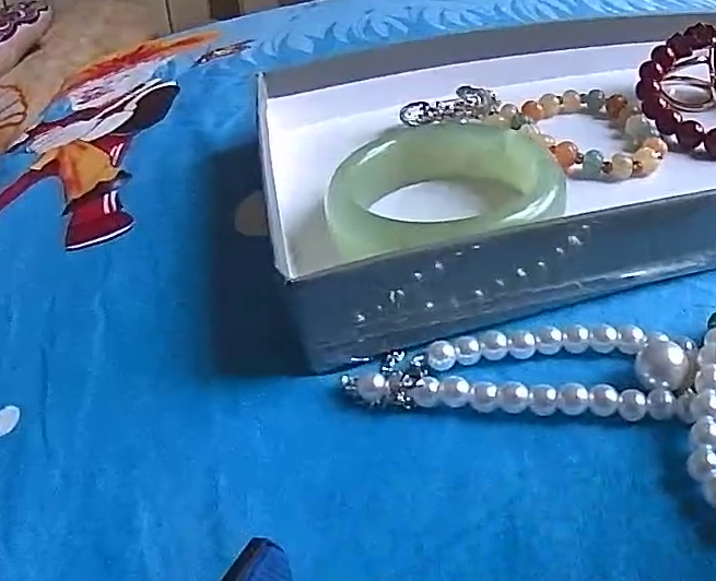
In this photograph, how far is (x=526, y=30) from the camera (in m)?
0.30

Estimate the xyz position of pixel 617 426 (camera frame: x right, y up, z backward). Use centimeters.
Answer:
(6.1, -3.2, -15.0)

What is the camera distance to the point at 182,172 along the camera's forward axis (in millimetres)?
304

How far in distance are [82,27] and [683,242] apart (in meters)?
1.07

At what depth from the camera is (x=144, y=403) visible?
18.8 centimetres

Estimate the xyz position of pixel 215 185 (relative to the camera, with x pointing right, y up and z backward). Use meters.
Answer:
(-0.063, 0.045, -0.286)

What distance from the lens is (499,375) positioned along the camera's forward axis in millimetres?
170

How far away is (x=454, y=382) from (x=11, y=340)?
0.554ft

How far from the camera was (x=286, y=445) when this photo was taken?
0.17 meters

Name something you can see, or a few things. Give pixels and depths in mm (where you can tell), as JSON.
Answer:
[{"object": "pearl necklace", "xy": [574, 392]}, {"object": "grey tray", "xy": [649, 235], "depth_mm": 172}, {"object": "pastel bead bracelet", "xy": [596, 130]}, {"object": "green jade bangle", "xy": [445, 187]}, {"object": "blue cartoon blanket", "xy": [323, 523], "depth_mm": 146}]

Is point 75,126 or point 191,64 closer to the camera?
point 75,126

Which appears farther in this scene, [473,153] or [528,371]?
[473,153]

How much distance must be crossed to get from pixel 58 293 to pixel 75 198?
8.2 centimetres

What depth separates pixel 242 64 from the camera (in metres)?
0.41

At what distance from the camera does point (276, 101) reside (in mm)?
302

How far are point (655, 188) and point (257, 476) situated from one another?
0.17m

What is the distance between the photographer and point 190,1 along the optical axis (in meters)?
1.14

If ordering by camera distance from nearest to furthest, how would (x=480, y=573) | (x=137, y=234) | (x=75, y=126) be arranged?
(x=480, y=573) < (x=137, y=234) < (x=75, y=126)
